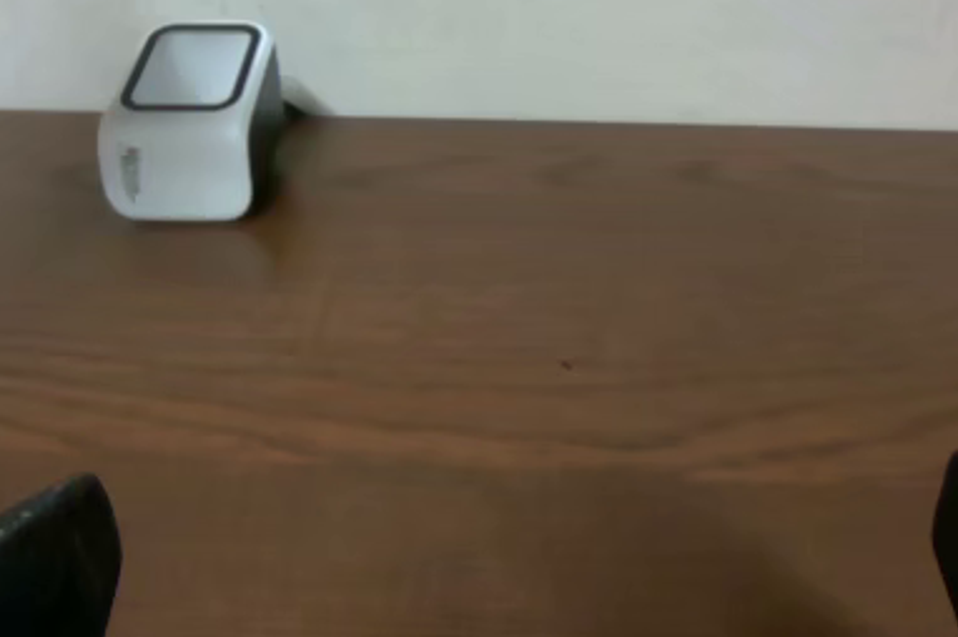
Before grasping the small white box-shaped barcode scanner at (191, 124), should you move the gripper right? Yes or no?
no
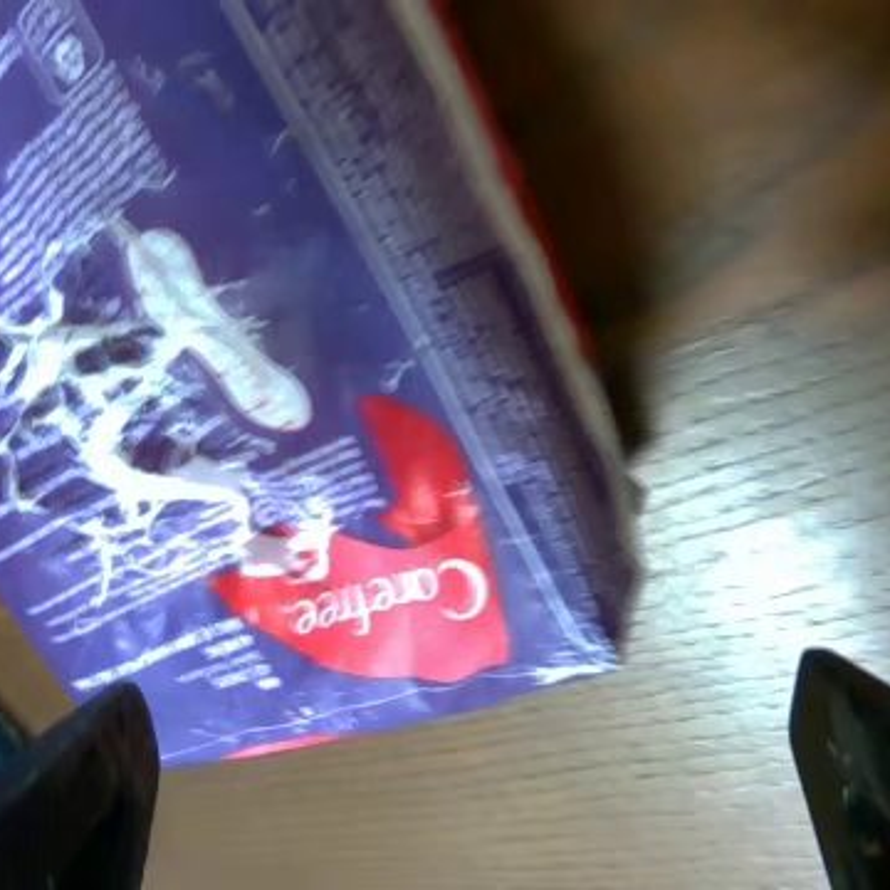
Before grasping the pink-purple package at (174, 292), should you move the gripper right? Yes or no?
no
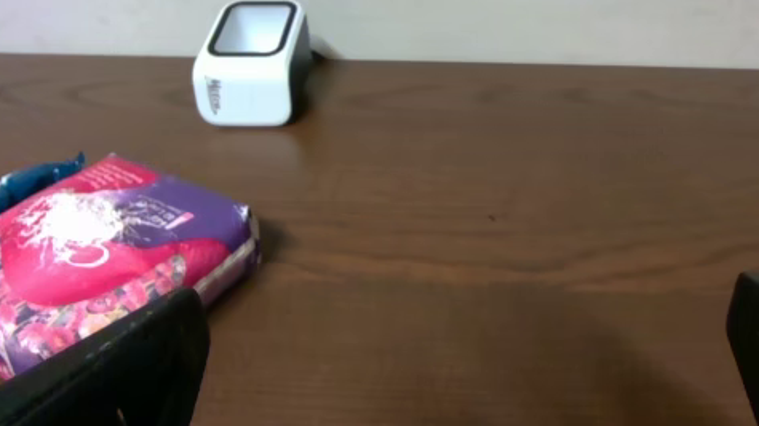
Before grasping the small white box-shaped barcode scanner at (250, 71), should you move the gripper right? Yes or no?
no
